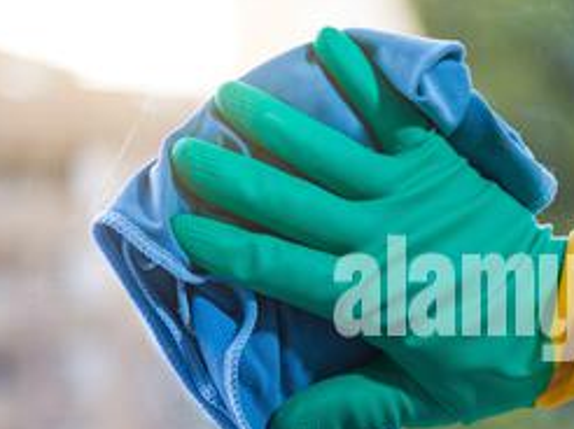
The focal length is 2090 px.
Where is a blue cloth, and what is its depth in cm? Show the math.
Pixel: (271, 334)
Edges: (211, 413), (421, 40)
Apparent size = √((421 - 211)² + (413 - 40)²) = 428 px
Physical size ≈ 20.5 cm
Depth = focal length · physical size / apparent size = 2090 · 20.5 / 428 = 100.1 cm
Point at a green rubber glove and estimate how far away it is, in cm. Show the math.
Pixel: (369, 255)
Edges: (220, 92), (523, 404)
Apparent size = √((523 - 220)² + (404 - 92)²) = 435 px
Physical size ≈ 20.2 cm
Depth = focal length · physical size / apparent size = 2090 · 20.2 / 435 = 97.1 cm
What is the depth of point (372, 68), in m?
0.996
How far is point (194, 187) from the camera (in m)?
0.963
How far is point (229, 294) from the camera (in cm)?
99.3
